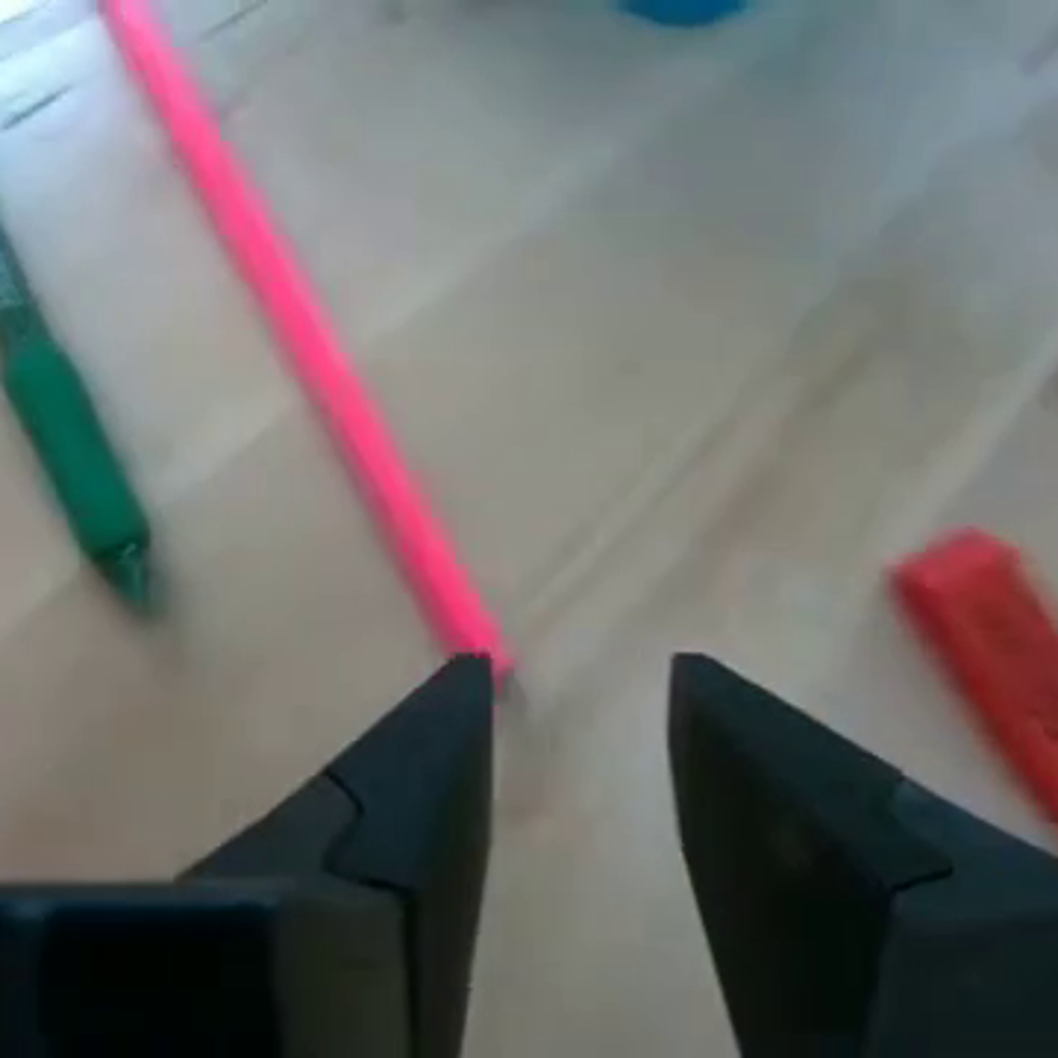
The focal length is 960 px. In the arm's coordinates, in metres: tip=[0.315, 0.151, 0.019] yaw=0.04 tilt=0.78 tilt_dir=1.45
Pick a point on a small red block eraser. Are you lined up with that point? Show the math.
Small red block eraser: at (1030, 677)
Where the gripper would land if lowered vertically: (537, 765)
Error right in the image: about 0.084 m
Error up in the image: about 0.016 m
Image right, in the arm's axes = (cos(yaw), sin(yaw)) = (cos(0.04), sin(0.04)) = (0.999, 0.040)
Image up, in the arm's axes = (-sin(yaw), cos(yaw)) = (-0.040, 0.999)
Move = error right * image right + error up * image up = 0.084 * (0.999, 0.040) + 0.016 * (-0.040, 0.999) = (0.083, 0.019) m
Goal = tip + move = (0.315, 0.151) + (0.083, 0.019) = (0.398, 0.170) m
Length of the move = sqrt(0.083^2 + 0.019^2) = 0.085 m
Lined up (within 0.02 m)? 0.085 >= 0.02, so no
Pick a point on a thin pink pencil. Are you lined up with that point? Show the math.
Thin pink pencil: at (304, 330)
Where the gripper would land if lowered vertically: (537, 765)
Error right in the image: about -0.040 m
Error up in the image: about 0.072 m
Image right, in the arm's axes = (cos(yaw), sin(yaw)) = (cos(0.04), sin(0.04)) = (0.999, 0.040)
Image up, in the arm's axes = (-sin(yaw), cos(yaw)) = (-0.040, 0.999)
Move = error right * image right + error up * image up = -0.040 * (0.999, 0.040) + 0.072 * (-0.040, 0.999) = (-0.043, 0.070) m
Goal = tip + move = (0.315, 0.151) + (-0.043, 0.070) = (0.272, 0.221) m
Length of the move = sqrt((-0.043)^2 + 0.070^2) = 0.082 m
Lined up (within 0.02 m)? 0.082 >= 0.02, so no
